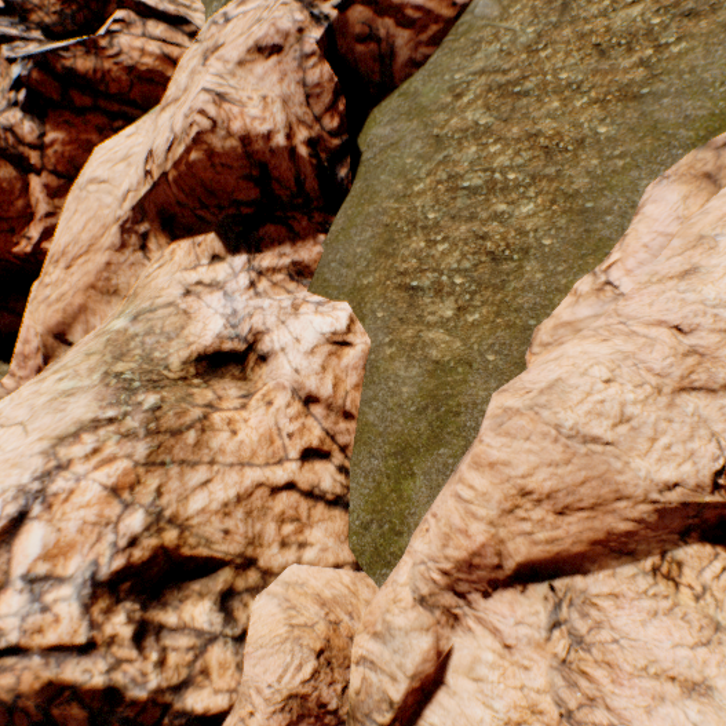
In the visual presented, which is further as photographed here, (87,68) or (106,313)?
(87,68)

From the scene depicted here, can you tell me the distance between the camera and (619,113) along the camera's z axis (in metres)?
10.5

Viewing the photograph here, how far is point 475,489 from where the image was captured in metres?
7.56

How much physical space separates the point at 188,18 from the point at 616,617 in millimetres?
27140

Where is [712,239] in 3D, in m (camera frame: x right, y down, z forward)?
(5.69, -2.01, 7.32)

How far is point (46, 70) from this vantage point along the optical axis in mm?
18040

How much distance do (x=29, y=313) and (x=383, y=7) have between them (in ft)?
55.7

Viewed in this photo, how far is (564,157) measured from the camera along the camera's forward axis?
1082 cm

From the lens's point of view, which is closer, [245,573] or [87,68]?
[245,573]

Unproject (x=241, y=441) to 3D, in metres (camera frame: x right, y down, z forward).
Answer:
(-2.80, 1.82, 10.07)

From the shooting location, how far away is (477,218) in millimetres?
11330

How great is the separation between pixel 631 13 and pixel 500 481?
12088 mm

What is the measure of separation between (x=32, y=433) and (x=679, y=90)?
1571 cm

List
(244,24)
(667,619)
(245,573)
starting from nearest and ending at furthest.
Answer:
(667,619), (245,573), (244,24)

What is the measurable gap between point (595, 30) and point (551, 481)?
11.7 m

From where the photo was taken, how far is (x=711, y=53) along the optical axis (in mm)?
9970

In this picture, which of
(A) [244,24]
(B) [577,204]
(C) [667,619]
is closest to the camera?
(C) [667,619]

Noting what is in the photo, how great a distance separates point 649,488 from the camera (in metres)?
6.41

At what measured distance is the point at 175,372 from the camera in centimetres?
1067

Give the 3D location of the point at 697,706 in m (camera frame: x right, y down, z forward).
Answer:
(4.14, 4.25, 5.43)

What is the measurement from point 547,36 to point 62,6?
20.5 metres

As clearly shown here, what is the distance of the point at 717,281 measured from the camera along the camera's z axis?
6.74 meters

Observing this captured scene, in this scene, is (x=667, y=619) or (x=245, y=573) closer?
(x=667, y=619)
